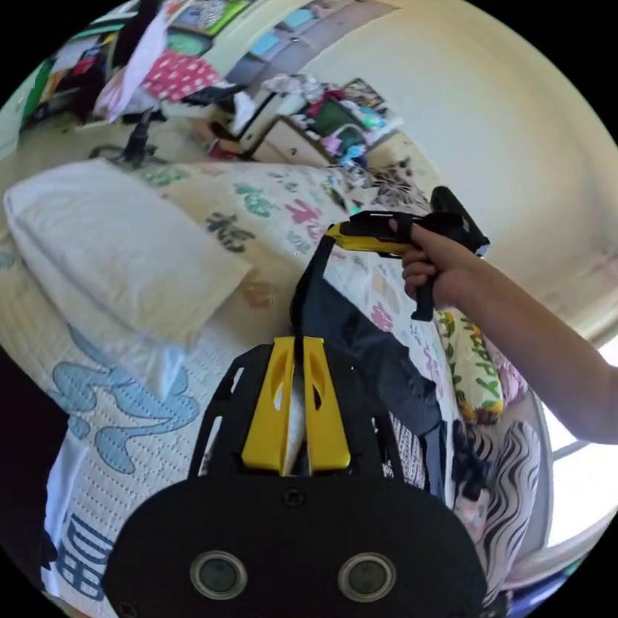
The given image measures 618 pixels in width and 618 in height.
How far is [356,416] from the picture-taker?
7.2 cm

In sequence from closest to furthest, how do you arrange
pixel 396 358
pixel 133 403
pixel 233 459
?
pixel 233 459
pixel 133 403
pixel 396 358

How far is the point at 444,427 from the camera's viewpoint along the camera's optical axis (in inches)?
24.98

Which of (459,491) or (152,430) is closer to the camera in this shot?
(152,430)

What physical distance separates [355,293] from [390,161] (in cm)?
184.9

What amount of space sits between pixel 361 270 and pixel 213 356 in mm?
561

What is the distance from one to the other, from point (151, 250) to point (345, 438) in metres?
0.253

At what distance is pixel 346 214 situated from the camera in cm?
98.4

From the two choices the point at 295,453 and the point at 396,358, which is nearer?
the point at 295,453

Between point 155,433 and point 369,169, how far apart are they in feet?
7.130

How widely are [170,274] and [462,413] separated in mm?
1701

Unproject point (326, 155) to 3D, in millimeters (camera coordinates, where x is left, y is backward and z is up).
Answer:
(-157, -1487, 1280)

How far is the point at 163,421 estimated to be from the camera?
0.165 meters

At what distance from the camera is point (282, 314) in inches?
13.50

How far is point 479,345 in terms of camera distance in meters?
1.279

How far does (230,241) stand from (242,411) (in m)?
0.340

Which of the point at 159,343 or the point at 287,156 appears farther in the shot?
the point at 287,156

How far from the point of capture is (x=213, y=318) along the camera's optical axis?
0.261 m

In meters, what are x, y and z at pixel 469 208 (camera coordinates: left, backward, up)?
(-1.696, -1.716, 1.111)

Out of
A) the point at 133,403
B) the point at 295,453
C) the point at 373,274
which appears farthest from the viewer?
the point at 373,274

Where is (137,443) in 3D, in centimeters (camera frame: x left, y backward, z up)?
(17.1, -13.4, -12.8)

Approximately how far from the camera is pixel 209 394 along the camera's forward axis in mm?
214

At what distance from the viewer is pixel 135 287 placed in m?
0.160
